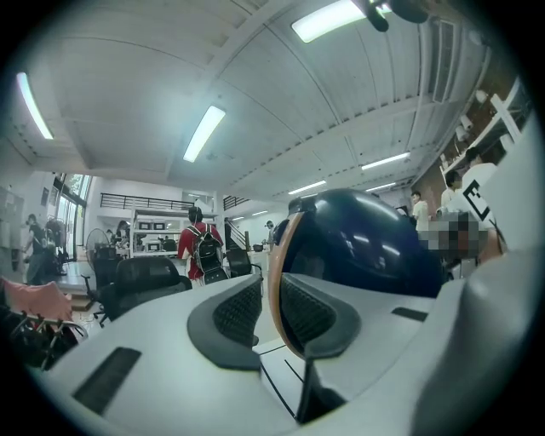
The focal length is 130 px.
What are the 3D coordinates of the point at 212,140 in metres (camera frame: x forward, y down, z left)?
(1.930, -1.255, 1.012)

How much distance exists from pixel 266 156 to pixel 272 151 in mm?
197

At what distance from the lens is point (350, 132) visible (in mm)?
1762

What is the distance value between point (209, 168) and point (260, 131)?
5.029 feet

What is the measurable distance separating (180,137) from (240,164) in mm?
1408

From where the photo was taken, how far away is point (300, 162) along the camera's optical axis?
2947 millimetres

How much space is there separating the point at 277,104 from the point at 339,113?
99.0 centimetres

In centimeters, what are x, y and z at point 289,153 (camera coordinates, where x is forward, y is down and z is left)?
(248.8, -123.6, -38.5)

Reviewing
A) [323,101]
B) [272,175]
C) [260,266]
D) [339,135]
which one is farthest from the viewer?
[272,175]

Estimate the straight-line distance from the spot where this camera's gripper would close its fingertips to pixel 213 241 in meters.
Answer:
1.541

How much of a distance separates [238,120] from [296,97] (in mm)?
871

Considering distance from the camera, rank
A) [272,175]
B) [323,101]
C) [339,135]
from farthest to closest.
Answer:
[272,175], [339,135], [323,101]

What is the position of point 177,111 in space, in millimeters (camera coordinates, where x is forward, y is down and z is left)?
(1195, -1344, 1235)

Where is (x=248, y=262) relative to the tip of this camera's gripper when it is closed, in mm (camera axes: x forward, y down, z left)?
(2452, 976, 489)

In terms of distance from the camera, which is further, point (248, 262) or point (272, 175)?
point (272, 175)

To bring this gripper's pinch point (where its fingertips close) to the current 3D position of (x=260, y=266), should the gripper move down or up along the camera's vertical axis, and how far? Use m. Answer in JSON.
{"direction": "down", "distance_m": 0.984}

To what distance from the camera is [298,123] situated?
179.7 cm

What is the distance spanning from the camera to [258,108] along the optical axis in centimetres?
145.7

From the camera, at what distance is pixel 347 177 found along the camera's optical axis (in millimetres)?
3994

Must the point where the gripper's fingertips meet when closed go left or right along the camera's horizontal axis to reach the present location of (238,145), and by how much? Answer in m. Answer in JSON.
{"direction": "left", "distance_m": 0.616}

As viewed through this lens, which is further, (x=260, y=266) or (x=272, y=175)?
(x=272, y=175)

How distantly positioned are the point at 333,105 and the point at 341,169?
238.2cm

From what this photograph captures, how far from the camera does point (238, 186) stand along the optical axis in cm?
370.9

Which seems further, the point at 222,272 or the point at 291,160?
the point at 291,160

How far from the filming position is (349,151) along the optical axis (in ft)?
8.284

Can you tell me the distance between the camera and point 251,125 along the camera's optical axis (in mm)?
1747

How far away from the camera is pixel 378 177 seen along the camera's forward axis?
3.977 metres
